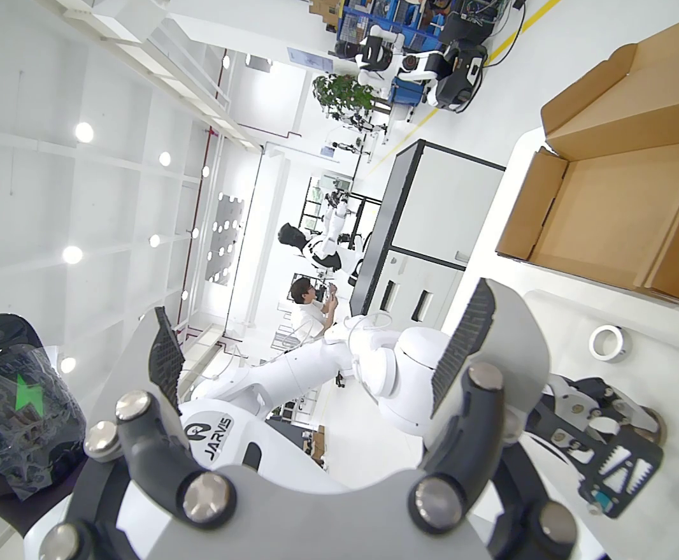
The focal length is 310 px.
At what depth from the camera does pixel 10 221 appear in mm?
2613

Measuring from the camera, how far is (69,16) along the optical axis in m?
2.711

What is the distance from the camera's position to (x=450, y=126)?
368.3cm

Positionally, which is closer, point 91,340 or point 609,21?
point 609,21

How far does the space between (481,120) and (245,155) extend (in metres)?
4.751

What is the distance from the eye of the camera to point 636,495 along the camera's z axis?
0.212 meters

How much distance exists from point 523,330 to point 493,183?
1154mm

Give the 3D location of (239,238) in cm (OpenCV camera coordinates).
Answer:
(-217.3, -83.5, 639.8)

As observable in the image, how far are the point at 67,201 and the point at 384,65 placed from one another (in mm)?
3824

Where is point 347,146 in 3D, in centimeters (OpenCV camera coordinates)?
(8.8, -246.2, 580.0)

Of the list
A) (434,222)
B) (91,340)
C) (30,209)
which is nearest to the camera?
(434,222)

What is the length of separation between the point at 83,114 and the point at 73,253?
1.567 meters

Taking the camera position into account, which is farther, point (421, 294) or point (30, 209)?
point (30, 209)

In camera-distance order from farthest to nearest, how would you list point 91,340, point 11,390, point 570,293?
point 91,340, point 570,293, point 11,390

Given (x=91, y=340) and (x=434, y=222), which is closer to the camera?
(x=434, y=222)

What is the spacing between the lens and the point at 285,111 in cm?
598.0

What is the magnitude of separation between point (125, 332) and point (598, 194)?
18.525 ft

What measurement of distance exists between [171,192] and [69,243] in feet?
6.584

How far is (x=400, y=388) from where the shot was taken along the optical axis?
0.311 m

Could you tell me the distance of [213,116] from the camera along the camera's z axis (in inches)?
196.30

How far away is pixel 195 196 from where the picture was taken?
590.2 centimetres

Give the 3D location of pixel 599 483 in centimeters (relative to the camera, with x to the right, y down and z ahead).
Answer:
(21.2, 16.5, 23.2)

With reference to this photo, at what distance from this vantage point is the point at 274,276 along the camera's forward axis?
652.4 cm
